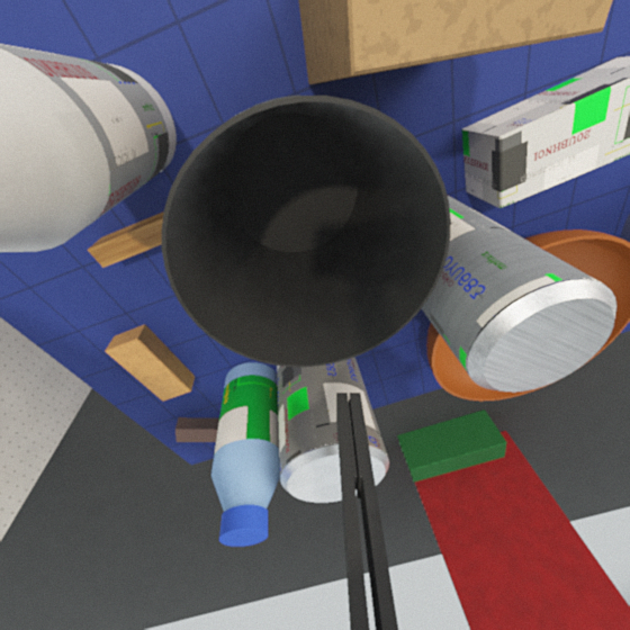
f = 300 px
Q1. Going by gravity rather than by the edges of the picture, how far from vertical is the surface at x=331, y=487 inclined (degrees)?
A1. 90

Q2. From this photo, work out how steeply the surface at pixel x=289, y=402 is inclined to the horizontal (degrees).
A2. 90

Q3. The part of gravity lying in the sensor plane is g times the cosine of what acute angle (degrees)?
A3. 53

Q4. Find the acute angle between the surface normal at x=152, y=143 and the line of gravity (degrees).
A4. 90

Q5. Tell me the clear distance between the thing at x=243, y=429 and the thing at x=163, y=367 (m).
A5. 0.03

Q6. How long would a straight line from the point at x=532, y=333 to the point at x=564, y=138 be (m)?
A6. 0.13

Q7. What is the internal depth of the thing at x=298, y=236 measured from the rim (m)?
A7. 0.10

